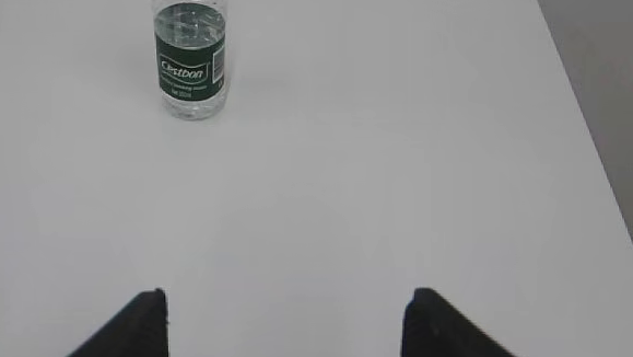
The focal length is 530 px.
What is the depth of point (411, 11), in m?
0.625
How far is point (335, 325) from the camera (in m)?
0.372
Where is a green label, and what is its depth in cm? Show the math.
Location: (190, 72)
Edges: (159, 67), (223, 70)
Span in pixels = √((223 - 159)² + (70 - 67)²) = 64 px
Real span ≈ 5.3 cm
Distance from the camera = focal length · real span / span in pixels = 530 · 5.3 / 64 = 43.9 cm
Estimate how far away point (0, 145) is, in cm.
43.1
